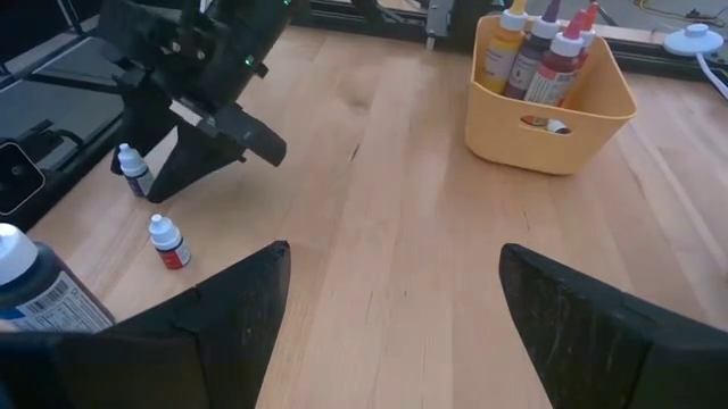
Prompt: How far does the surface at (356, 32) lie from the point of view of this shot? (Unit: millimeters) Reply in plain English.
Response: Somewhere near 567 mm.

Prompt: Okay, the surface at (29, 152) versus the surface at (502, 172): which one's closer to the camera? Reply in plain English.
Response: The surface at (29, 152) is closest.

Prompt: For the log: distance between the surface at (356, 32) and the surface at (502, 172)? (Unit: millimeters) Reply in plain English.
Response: approx 342 mm

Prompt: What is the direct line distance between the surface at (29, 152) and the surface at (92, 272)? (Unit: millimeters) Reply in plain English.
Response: Estimated: 114 mm.

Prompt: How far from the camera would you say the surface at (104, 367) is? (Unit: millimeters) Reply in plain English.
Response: About 41 mm.

